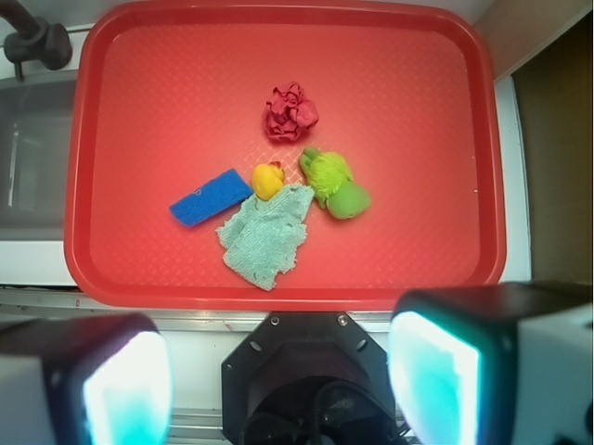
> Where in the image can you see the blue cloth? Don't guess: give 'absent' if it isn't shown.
[265, 235]
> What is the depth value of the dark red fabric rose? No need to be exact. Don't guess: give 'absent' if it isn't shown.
The picture puts the dark red fabric rose at a depth of 26 centimeters.
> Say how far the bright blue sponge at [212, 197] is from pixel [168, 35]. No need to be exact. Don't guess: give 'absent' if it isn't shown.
Going straight from the bright blue sponge at [212, 197] to pixel [168, 35] covers 18 centimeters.
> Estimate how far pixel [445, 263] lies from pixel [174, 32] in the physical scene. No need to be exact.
The distance of pixel [174, 32] from pixel [445, 263] is about 35 centimeters.
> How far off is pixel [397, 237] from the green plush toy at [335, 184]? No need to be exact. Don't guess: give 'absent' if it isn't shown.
A straight line from the green plush toy at [335, 184] to pixel [397, 237] would be 9 centimeters long.
